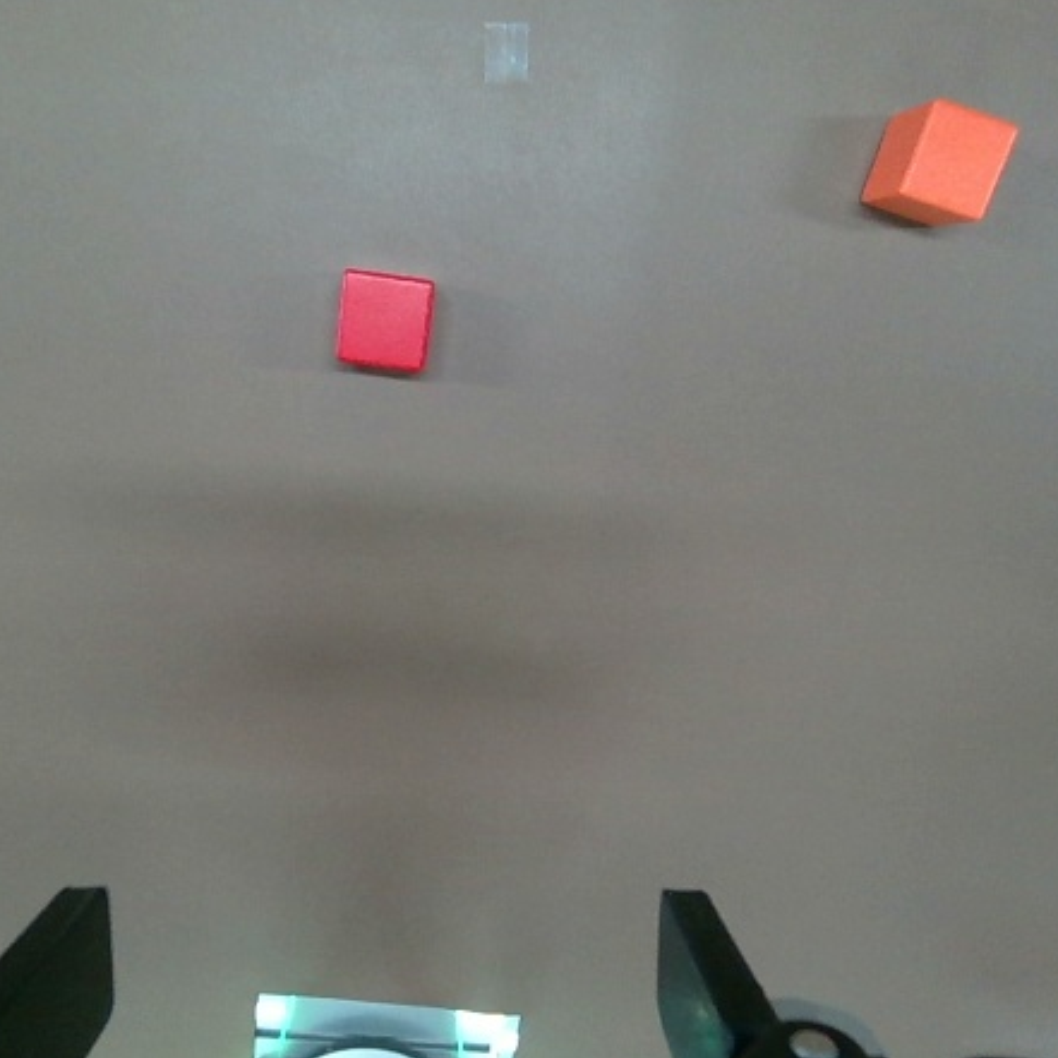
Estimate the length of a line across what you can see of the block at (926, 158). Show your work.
Actual size ≈ 6.4 cm
Edge pixels: (881, 142), (996, 184)
Apparent size = sqrt((996 - 881)^2 + (184 - 142)^2) = 122 px
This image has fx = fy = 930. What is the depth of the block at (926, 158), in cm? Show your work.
Depth = focal length * actual size / apparent size = 930 * 6.4 / 122 = 48.8 cm
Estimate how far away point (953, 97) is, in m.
0.520
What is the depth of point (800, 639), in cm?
61.3
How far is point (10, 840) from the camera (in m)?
0.644
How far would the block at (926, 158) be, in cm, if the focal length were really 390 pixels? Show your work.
Depth = focal length * actual size / apparent size = 390 * 6.4 / 122 = 20.5 cm
